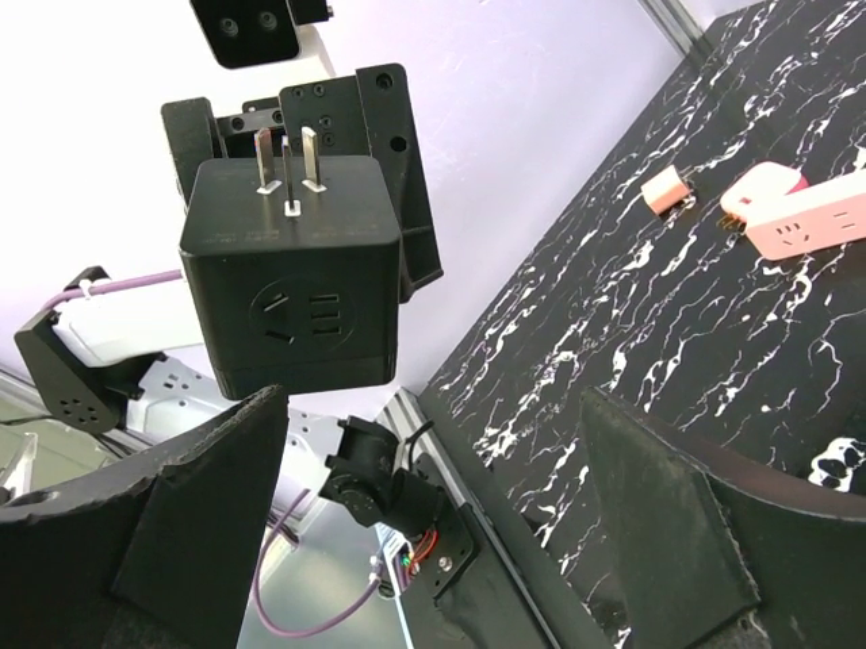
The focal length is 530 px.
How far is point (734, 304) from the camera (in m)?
0.451
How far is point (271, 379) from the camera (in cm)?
16.6
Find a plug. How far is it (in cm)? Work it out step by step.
Location: (292, 262)
Edges: (186, 269), (399, 251)
Size in pixels = sqrt((399 - 186)^2 + (269 - 251)^2) = 214 px
Actual size ≈ 5.6 cm
Depth = focal length * actual size / size in pixels = 530 * 5.6 / 214 = 13.9 cm
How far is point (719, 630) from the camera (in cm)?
7.8
